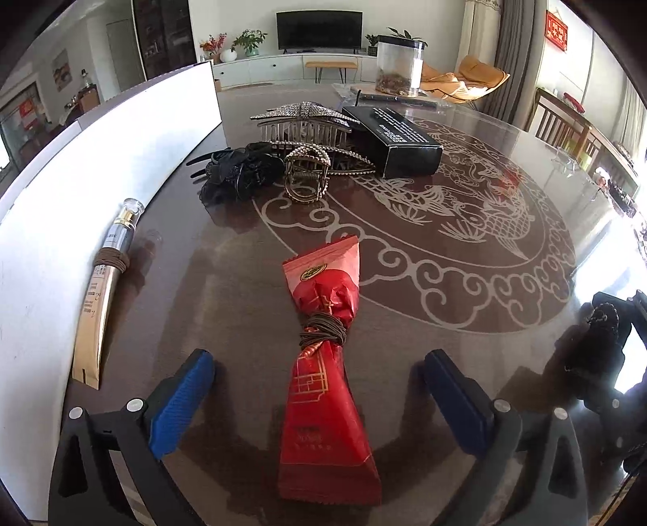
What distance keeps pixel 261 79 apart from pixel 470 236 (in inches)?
116.24

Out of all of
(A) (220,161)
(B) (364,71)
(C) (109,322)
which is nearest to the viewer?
(C) (109,322)

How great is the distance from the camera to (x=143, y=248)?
0.521 ft

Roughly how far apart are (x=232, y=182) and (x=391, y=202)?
120 mm

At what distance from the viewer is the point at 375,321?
0.417 ft

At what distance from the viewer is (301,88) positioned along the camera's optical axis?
0.389m

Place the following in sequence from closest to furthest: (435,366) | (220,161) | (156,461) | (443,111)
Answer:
1. (156,461)
2. (435,366)
3. (220,161)
4. (443,111)

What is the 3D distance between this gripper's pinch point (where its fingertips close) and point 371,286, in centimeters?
4.5

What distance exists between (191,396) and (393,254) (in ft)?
0.444

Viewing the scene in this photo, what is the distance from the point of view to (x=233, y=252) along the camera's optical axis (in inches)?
6.03

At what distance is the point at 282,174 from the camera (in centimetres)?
18.9

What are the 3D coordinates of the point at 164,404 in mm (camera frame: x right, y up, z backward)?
(-52, -42, -65)

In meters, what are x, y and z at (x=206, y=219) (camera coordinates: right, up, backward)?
(-0.084, 0.047, -0.172)

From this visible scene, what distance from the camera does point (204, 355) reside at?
103 millimetres

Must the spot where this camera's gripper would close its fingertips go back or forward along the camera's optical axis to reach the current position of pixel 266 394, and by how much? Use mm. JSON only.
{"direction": "back", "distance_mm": 23}

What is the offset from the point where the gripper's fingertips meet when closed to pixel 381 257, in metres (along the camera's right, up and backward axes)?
(0.040, 0.049, -0.019)

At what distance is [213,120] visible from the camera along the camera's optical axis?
273 millimetres

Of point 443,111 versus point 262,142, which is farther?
point 443,111

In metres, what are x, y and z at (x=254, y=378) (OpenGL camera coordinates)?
(-0.030, -0.047, -0.111)

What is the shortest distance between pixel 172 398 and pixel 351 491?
6.7cm

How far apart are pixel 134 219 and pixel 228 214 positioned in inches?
3.07

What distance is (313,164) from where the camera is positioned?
175 millimetres

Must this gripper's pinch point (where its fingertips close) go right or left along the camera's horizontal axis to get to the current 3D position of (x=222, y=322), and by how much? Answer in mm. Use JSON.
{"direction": "left", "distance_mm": 51}

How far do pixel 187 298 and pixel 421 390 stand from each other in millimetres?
140

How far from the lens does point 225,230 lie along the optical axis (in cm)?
16.4

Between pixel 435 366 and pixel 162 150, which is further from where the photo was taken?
pixel 162 150

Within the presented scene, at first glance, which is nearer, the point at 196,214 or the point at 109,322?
the point at 109,322
